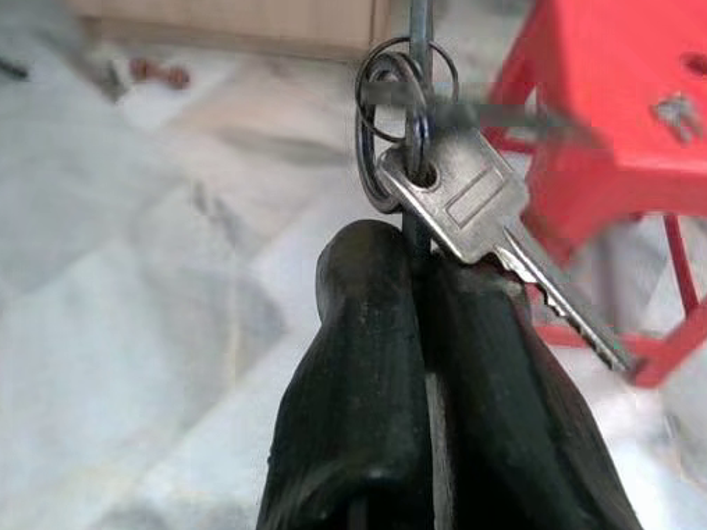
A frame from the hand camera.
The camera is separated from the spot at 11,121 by 983 mm.
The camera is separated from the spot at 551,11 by 546 mm.
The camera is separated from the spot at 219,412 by 783 mm.
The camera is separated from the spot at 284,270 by 878 mm.
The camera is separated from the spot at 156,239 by 893 mm.
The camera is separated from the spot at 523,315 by 74 mm.
